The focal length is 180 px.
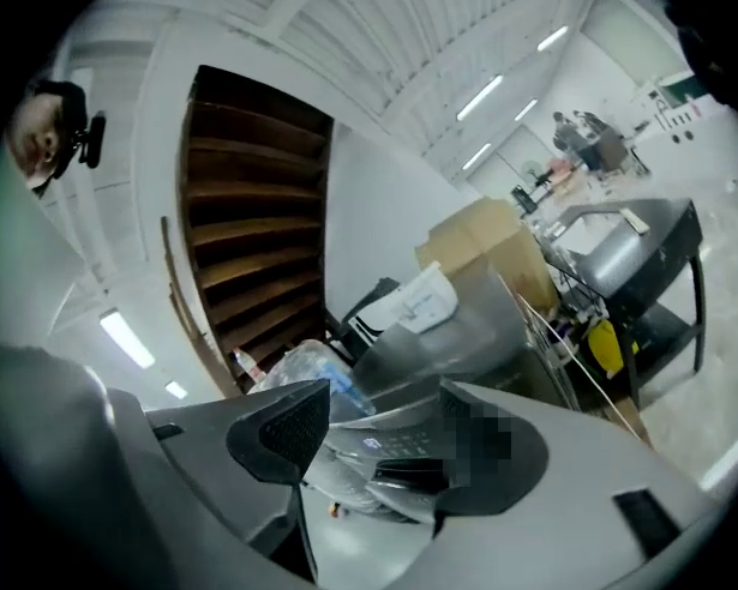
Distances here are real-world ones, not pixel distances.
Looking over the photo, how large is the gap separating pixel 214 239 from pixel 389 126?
212.0cm

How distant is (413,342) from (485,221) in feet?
2.364

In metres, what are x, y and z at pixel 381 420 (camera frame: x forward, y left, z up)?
(0.218, -0.015, -0.171)

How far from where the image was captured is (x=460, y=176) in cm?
454.5

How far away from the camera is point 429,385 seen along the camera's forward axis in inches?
7.66

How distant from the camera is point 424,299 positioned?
0.328 m

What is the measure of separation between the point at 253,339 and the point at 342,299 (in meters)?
0.975

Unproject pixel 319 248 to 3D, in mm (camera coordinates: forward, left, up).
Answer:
(1800, 506, 473)

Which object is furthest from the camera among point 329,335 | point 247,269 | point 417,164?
point 329,335

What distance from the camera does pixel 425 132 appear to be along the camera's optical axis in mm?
2301

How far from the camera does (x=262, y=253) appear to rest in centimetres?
131.7

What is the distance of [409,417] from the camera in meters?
0.188

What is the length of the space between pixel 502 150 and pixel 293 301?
22.070 feet

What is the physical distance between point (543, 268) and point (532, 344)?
2.787ft

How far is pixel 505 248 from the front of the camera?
0.640 meters

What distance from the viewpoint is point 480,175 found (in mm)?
4335

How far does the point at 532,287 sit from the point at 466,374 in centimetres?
82.3

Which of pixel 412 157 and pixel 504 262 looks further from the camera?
pixel 412 157

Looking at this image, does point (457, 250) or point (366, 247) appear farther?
point (366, 247)

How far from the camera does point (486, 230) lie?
27.78 inches

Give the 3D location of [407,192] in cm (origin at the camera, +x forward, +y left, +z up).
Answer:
(139.6, -32.0, 87.4)

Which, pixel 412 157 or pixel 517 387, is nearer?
pixel 517 387

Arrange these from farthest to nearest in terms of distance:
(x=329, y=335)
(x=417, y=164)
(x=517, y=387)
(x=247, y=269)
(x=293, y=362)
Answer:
1. (x=329, y=335)
2. (x=417, y=164)
3. (x=247, y=269)
4. (x=293, y=362)
5. (x=517, y=387)
